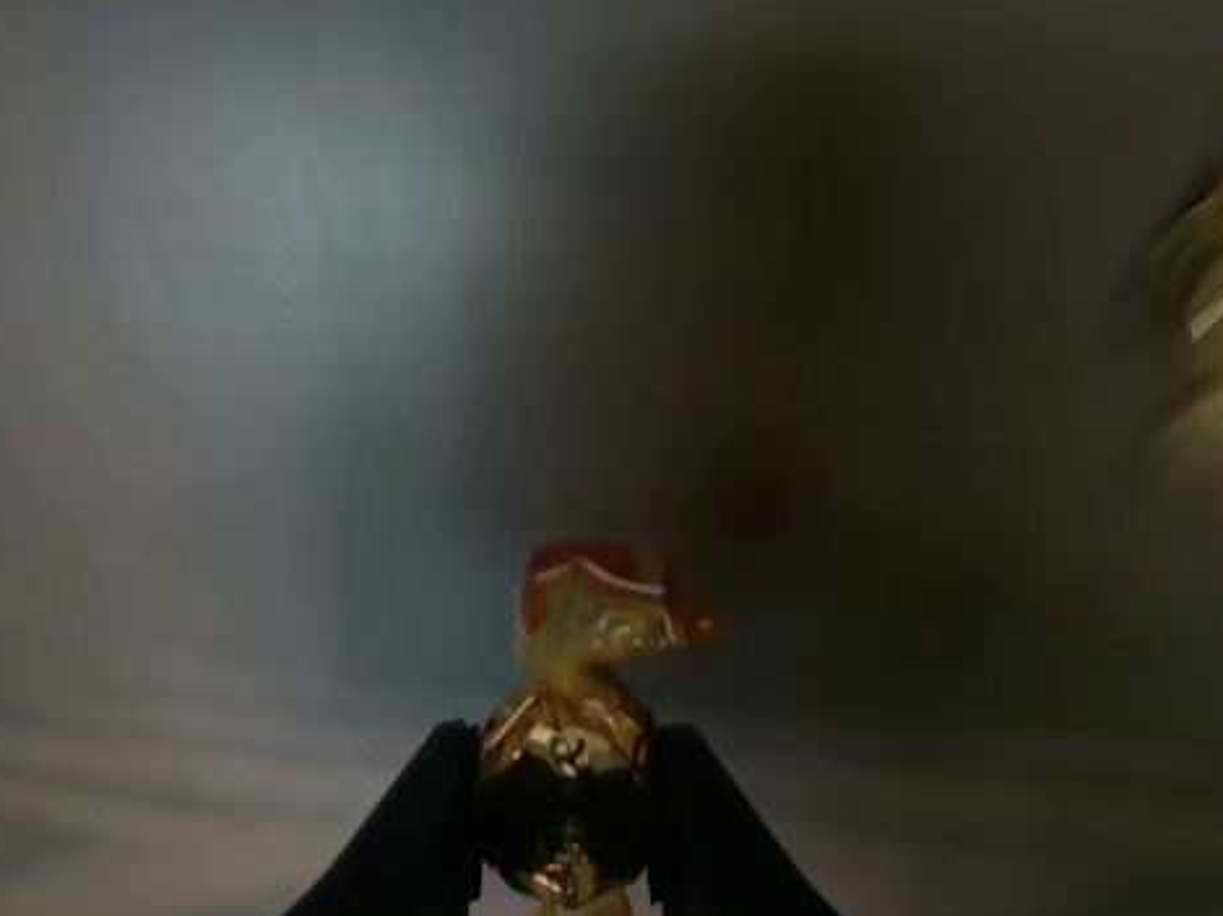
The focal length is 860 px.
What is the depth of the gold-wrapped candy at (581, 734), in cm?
8.4
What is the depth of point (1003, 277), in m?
0.110
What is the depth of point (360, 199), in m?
0.108
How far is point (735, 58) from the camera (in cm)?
10.3
